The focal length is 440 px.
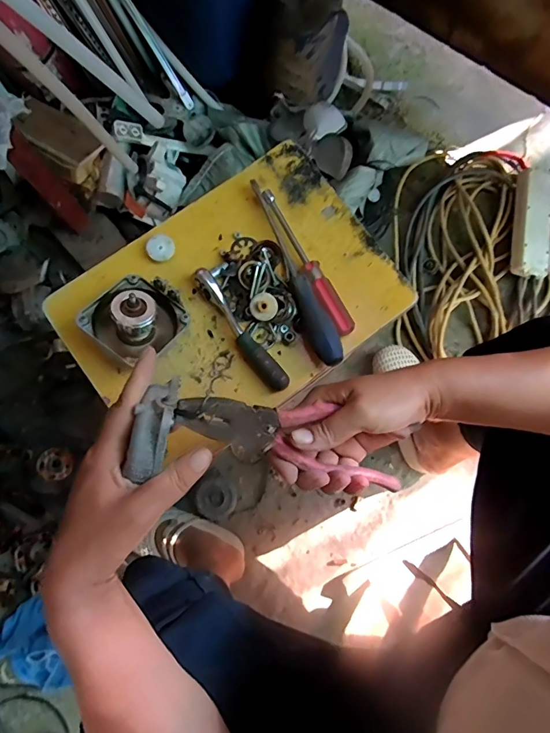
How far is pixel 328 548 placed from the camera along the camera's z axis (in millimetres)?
830

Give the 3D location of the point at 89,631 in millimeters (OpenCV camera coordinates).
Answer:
(-120, 171, 284)

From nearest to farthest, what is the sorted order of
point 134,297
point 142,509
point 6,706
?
point 142,509 < point 134,297 < point 6,706

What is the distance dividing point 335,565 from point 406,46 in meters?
1.18

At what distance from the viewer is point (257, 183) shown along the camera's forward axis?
19.20 inches

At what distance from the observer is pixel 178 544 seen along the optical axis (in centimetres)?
75.5

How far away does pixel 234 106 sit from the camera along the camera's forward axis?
92.3 centimetres

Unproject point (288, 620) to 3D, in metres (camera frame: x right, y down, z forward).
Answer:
(0.025, 0.465, 0.804)

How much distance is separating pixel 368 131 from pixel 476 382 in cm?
72.6

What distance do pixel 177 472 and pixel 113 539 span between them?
0.189 ft

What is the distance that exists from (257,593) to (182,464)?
61.3 centimetres

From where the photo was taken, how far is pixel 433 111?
106.4 centimetres

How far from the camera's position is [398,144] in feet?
2.93

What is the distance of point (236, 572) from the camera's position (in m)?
0.75

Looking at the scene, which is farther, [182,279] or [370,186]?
[370,186]

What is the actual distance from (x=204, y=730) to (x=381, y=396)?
27.0 cm

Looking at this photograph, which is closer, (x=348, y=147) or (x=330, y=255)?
(x=330, y=255)

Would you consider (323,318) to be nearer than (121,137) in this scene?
Yes

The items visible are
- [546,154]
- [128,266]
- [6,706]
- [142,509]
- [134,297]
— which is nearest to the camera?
[142,509]

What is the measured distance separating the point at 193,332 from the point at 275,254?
12.3 cm

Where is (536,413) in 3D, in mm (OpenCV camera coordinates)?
(207, 37, 348)

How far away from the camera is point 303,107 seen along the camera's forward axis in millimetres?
886

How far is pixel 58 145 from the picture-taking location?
80.1 cm
